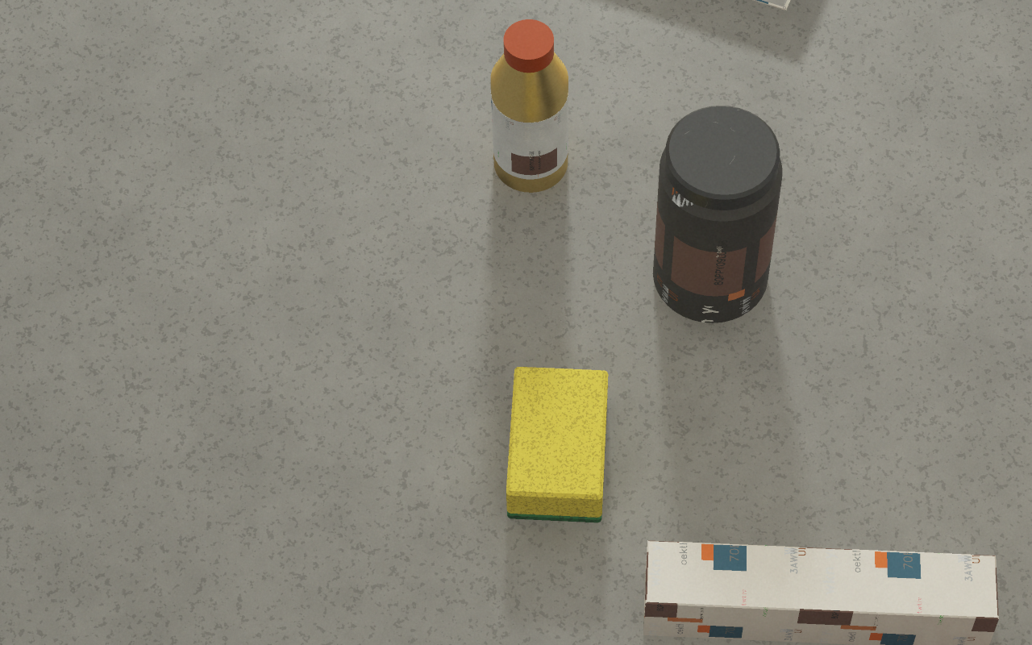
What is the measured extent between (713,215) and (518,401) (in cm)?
15.9

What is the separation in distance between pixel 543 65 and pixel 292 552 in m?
0.323

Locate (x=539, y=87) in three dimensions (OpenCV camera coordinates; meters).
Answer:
(0.014, -0.141, 1.469)

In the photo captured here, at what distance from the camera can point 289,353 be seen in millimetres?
1496

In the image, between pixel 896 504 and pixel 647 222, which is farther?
pixel 647 222

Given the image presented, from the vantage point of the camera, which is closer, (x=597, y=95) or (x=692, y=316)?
(x=692, y=316)

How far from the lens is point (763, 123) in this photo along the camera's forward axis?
4.621ft

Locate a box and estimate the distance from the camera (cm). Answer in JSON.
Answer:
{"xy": [819, 594], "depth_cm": 135.9}

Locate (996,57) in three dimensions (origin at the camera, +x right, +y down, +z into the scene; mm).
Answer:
(313, -173, 1603)

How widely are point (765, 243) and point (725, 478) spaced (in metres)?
0.140

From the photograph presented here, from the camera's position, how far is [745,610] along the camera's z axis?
53.53 inches

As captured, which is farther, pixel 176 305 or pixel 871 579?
pixel 176 305

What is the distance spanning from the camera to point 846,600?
53.45 inches

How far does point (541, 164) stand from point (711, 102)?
13.3cm

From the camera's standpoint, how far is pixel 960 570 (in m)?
1.366

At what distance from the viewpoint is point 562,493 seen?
1407 mm

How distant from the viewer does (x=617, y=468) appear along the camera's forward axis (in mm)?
1452

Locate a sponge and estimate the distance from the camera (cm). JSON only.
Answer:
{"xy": [557, 444], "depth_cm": 142.3}

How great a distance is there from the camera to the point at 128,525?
1.438m
